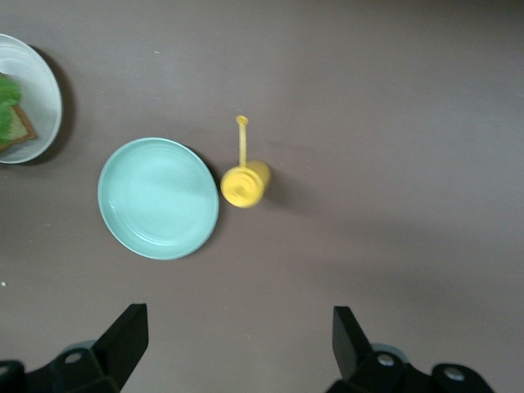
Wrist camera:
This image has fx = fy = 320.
Question: Going 20 cm along the direction the fingers point: short of the plate at 157,190 still? Write 1 for yes and 0 for no.
Answer: 1

Question: teleop check: sideways distance from claw to the plate at 157,190, in centimetres? Tell me briefly.
Answer: From here, 16.2 cm to the left.

